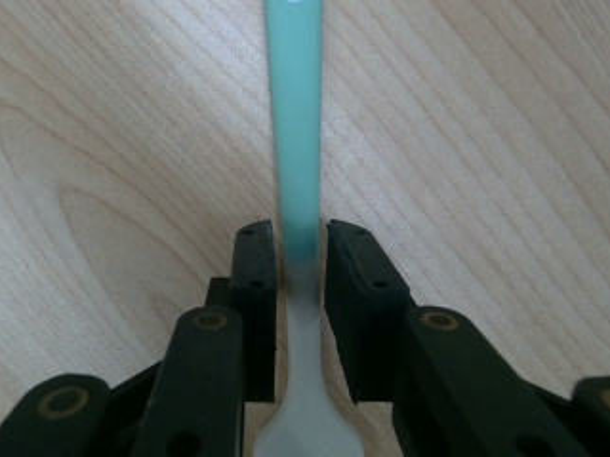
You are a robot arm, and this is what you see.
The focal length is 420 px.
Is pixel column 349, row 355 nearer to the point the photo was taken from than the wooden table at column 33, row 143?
Yes
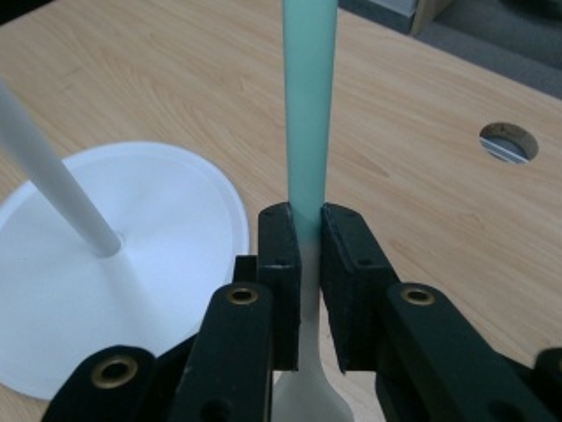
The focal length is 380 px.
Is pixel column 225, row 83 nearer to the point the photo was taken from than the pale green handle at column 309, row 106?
No
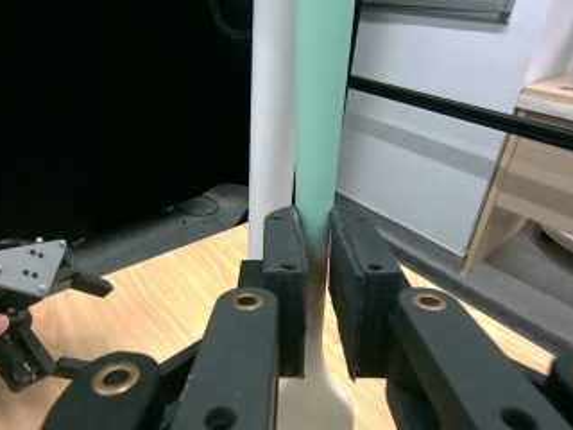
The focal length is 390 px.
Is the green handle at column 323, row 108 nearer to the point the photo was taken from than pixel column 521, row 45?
Yes
